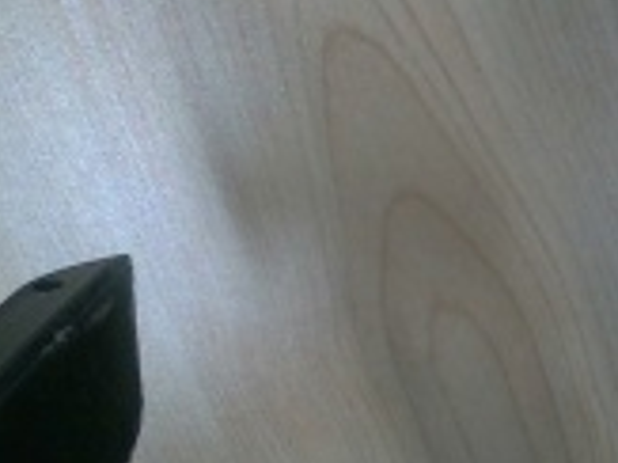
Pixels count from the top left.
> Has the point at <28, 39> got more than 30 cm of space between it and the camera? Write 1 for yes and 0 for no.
0
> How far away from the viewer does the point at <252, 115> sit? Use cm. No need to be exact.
Approximately 14 cm
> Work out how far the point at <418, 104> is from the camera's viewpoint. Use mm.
Approximately 141 mm
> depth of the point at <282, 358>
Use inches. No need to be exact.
Approximately 6 in
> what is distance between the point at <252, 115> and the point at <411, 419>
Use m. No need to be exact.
Approximately 0.06 m
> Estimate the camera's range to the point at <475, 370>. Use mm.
Approximately 149 mm
